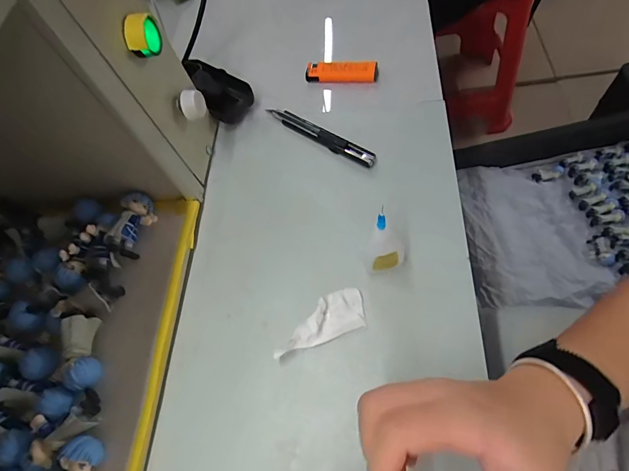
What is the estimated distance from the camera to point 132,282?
0.355 m

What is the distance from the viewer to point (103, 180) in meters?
0.362

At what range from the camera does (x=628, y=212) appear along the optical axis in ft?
2.570

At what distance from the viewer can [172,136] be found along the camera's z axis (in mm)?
341

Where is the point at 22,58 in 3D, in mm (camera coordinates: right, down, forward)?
(-184, -112, 241)

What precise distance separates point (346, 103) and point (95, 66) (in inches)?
10.18

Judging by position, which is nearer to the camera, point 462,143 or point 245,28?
point 245,28

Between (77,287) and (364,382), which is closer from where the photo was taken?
(364,382)

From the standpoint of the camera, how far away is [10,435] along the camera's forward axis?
290 mm

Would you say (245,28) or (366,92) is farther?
(245,28)

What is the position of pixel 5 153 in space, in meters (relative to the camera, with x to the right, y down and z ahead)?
(-0.264, -0.070, 0.326)

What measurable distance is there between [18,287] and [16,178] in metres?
0.103

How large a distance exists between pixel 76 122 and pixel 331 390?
11.06 inches

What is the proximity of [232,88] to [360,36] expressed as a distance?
12.20 inches

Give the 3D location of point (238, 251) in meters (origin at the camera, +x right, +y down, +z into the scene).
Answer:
(-0.072, 0.015, 0.362)

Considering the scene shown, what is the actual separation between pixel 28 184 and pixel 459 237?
0.408m

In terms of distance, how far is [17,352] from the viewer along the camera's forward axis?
0.321 metres

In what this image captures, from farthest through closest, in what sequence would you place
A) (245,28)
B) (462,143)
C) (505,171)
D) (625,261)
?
(462,143) → (505,171) → (625,261) → (245,28)

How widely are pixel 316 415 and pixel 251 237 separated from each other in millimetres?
168

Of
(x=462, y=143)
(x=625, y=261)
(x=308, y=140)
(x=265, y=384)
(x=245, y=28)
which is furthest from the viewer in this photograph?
(x=462, y=143)

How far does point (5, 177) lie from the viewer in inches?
14.10

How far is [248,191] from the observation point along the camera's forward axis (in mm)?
389

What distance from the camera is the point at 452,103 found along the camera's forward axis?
112.8 centimetres
